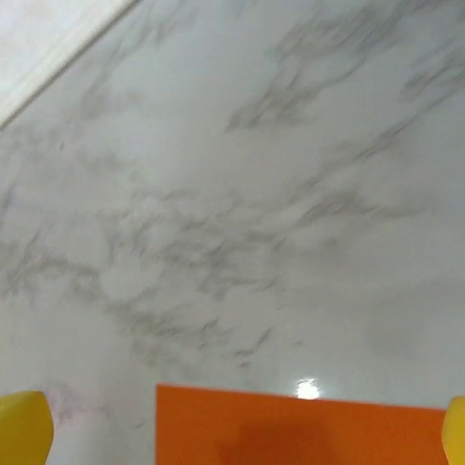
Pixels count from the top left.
How far is it, along the gripper's heading, from the fingertips to the orange paper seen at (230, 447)?
Options: 10.0 centimeters | 6.8 centimeters | 21.6 centimeters | 14.7 centimeters
10.0 centimeters
Give me the side offset to the orange paper, measured from the fingertips. [cm]
1.0 centimeters left.
Which vertical adjustment, up or down in the camera picture, aims the jaws straight at the orange paper?
Options: down | up
down
